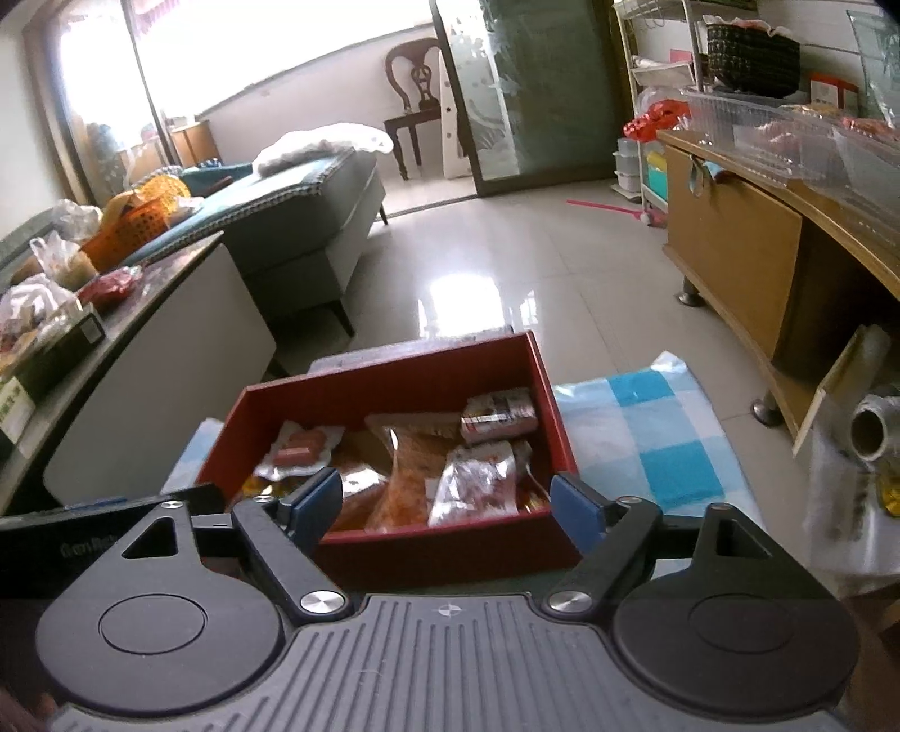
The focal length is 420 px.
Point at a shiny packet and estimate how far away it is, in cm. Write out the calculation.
Location: (478, 485)
Edge pixels: (437, 489), (519, 476)
Apparent size = √((519 - 437)² + (489 - 476)²) = 83 px
Real size ≈ 5.8 cm
Depth = focal length × real size / apparent size = 420 × 5.8 / 83 = 29.3 cm
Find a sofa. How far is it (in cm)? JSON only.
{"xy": [304, 226], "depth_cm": 81.5}
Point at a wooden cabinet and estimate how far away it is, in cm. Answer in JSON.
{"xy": [748, 265], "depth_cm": 48.9}
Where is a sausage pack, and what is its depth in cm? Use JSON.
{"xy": [298, 448], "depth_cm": 35.0}
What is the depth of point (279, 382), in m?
0.375
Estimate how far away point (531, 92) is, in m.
1.433
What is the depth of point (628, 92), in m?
1.283
